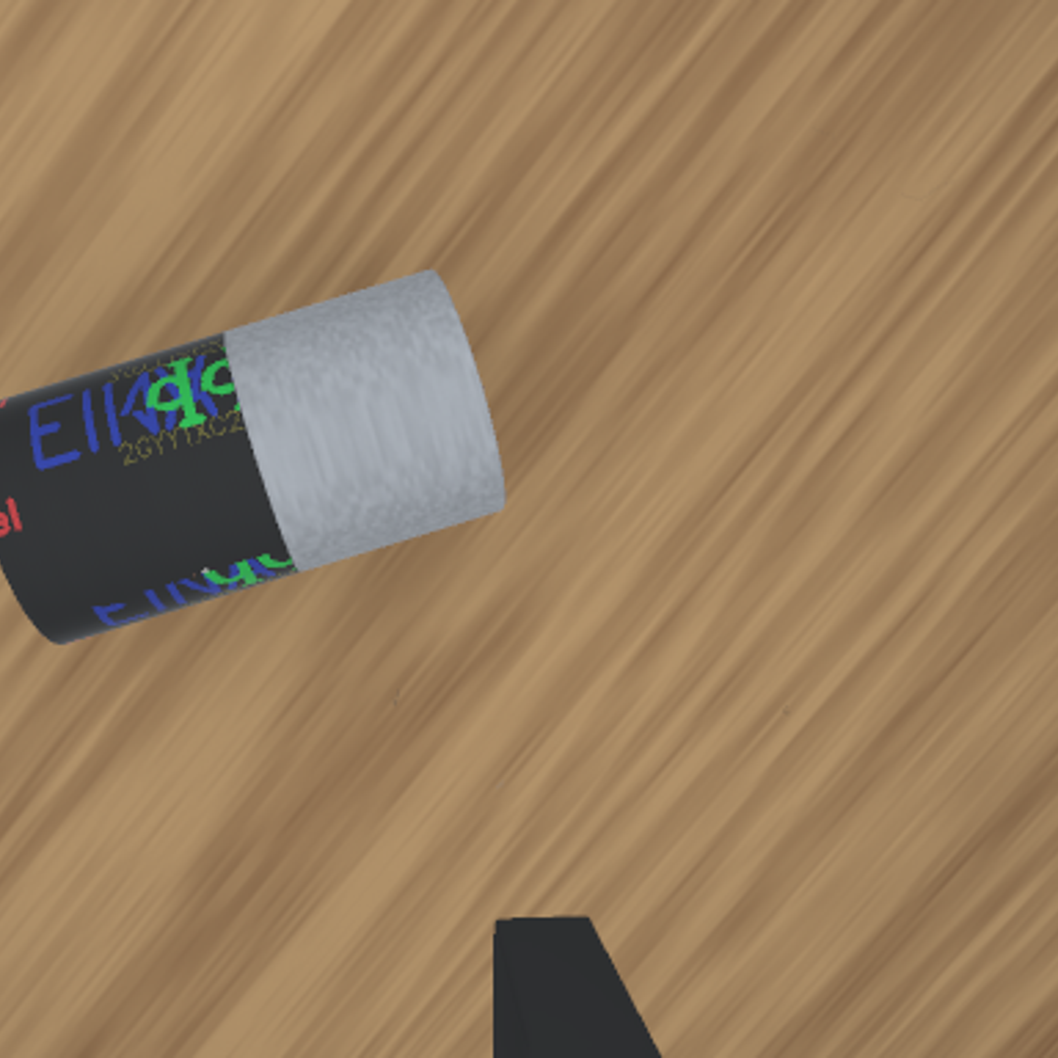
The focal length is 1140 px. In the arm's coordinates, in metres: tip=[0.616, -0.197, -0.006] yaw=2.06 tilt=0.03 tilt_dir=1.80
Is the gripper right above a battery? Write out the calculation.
Battery: pixel (238, 458)
Going straight down, the gripper lands at: (263, 761)
Offset right in the image ≈ 0.000 m
Offset up in the image ≈ 0.052 m
Image right, in the arm's axes = (cos(yaw), sin(yaw)) = (cos(2.06), sin(2.06)) = (-0.470, 0.883)
Image up, in the arm's axes = (-sin(yaw), cos(yaw)) = (-0.883, -0.470)
Move = offset right × image right + offset up × image up = 0.000 × (-0.470, 0.883) + 0.052 × (-0.883, -0.470) = (-0.046, -0.024) m
Target = tip + move = (0.616, -0.197) + (-0.046, -0.024) = (0.570, -0.221) m
Length of the move = √((-0.046)² + (-0.024)²) = 0.052 m
Lined up (within 0.02 m)? 0.052 ≥ 0.02, so no
